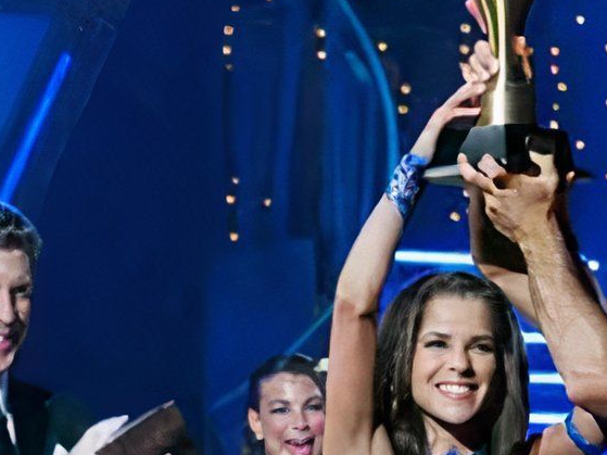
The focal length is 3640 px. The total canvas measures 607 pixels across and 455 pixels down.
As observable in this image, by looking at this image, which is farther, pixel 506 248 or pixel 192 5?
pixel 192 5

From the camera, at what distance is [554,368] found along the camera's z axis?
418 inches

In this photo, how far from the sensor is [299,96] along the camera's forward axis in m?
10.4

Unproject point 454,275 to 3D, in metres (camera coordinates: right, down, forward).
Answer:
(0.28, 0.09, 6.74)

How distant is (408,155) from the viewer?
6193 millimetres

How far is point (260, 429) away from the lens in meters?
9.18

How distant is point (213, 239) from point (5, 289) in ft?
5.96

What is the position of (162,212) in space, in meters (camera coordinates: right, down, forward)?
(-0.40, -0.04, 10.22)

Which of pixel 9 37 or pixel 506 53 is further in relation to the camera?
pixel 9 37

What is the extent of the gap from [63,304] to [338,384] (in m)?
3.82

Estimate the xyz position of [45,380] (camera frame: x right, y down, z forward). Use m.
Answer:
(-0.71, 0.42, 10.09)

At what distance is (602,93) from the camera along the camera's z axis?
10.8 m

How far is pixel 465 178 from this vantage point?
18.3 ft

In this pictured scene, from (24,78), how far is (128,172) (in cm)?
42

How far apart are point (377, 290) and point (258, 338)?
3986mm

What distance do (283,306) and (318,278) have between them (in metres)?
0.14

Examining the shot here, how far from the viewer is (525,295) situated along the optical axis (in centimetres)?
621

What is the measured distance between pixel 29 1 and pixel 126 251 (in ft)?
2.55

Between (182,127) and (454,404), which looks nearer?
(454,404)

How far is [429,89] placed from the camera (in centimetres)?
1056

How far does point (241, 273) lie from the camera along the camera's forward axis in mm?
10279
